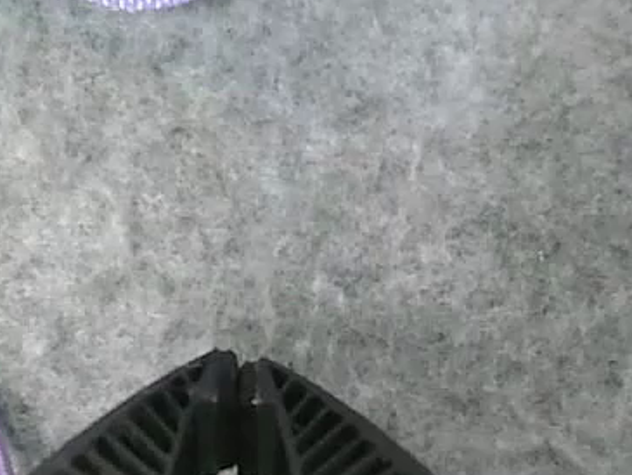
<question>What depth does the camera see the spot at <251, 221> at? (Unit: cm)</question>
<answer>13.8cm</answer>
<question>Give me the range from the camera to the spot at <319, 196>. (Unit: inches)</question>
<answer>5.5in</answer>
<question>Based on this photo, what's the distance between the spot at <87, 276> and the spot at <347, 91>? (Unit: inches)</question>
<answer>2.2in</answer>
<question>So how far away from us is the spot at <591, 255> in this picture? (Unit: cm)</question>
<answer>13.7cm</answer>
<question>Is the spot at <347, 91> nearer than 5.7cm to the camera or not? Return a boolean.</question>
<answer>false</answer>
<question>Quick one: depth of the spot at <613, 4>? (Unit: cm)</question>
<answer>14.4cm</answer>
